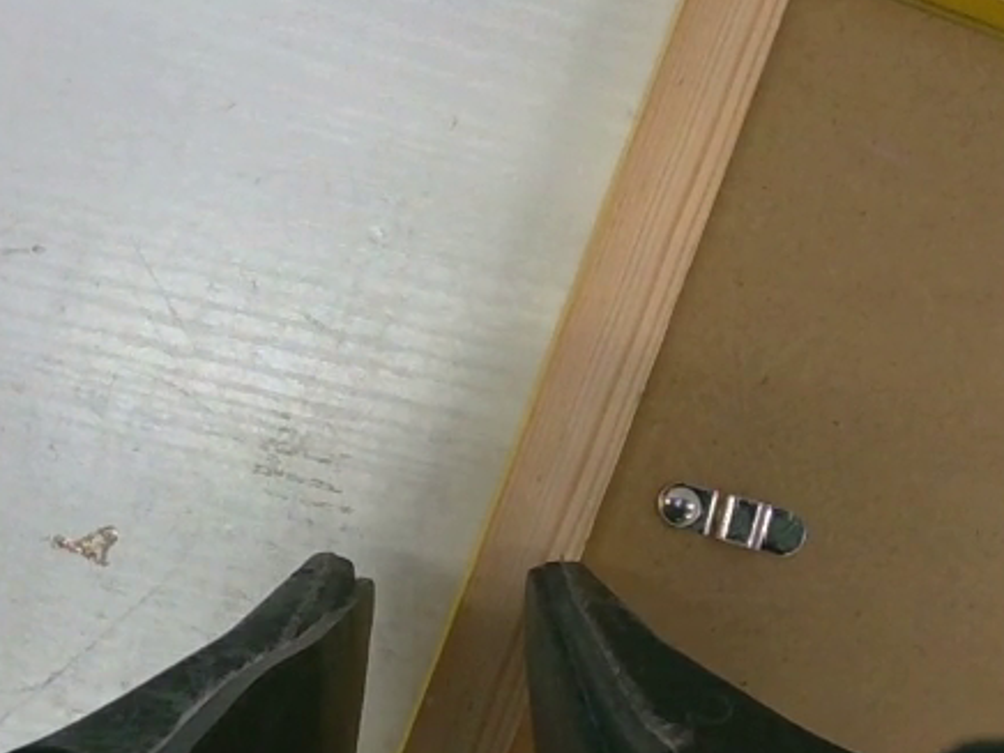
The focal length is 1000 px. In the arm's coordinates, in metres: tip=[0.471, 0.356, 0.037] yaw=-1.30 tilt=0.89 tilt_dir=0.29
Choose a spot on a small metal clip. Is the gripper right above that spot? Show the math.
Small metal clip: pixel (728, 519)
Going straight down, the gripper lands at: (445, 559)
Gap right in the image ≈ 0.047 m
Gap up in the image ≈ 0.007 m
Image right, in the arm's axes = (cos(yaw), sin(yaw)) = (cos(-1.30), sin(-1.30)) = (0.267, -0.964)
Image up, in the arm's axes = (-sin(yaw), cos(yaw)) = (0.964, 0.267)
Move = gap right * image right + gap up * image up = 0.047 * (0.267, -0.964) + 0.007 * (0.964, 0.267) = (0.019, -0.043) m
New position = tip + move = (0.471, 0.356) + (0.019, -0.043) = (0.490, 0.313) m
Distance to move = sqrt(0.019^2 + (-0.043)^2) = 0.047 m
Lined up (within 0.02 m)? 0.047 >= 0.02, so no
